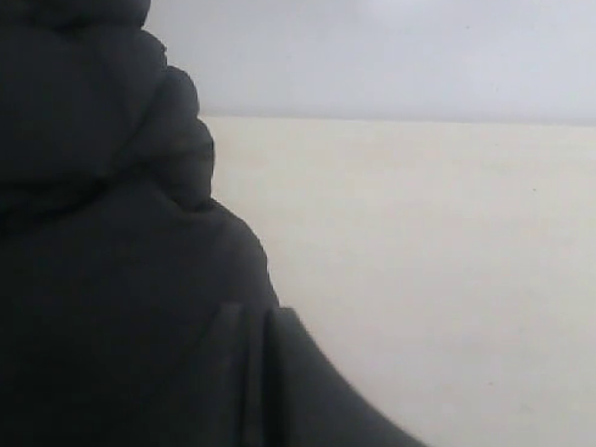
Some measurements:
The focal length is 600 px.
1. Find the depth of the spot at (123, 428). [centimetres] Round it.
About 7 centimetres.
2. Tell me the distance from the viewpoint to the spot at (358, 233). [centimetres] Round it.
Approximately 50 centimetres.
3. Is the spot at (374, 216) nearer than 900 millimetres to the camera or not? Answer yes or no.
yes
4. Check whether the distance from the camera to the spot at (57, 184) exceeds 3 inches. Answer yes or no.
yes
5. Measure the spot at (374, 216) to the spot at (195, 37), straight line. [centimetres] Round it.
Approximately 27 centimetres.
